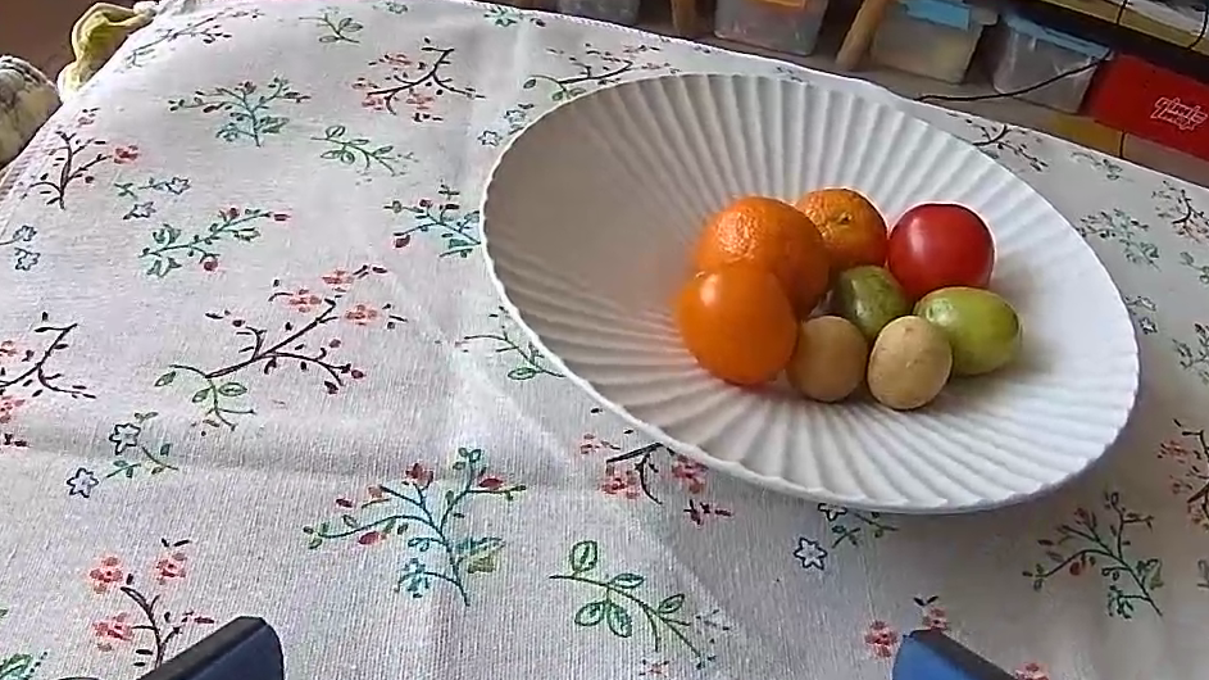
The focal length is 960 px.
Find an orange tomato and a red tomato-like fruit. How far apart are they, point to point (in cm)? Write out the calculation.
Orange tomato: pixel (735, 318), depth ≈ 26.2 cm
Red tomato-like fruit: pixel (935, 243), depth ≈ 29.2 cm
Difference across the image ≈ 7.7 cm
Depth difference = 29.2 − 26.2 = 3.0 cm
Distance = √(difference across the image² + depth difference²) = √(7.7² + 3.0²) = 8.3 cm
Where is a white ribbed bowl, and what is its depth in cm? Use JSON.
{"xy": [600, 196], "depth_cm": 31.2}
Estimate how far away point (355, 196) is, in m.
0.34
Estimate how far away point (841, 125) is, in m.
0.35
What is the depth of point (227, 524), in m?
0.24
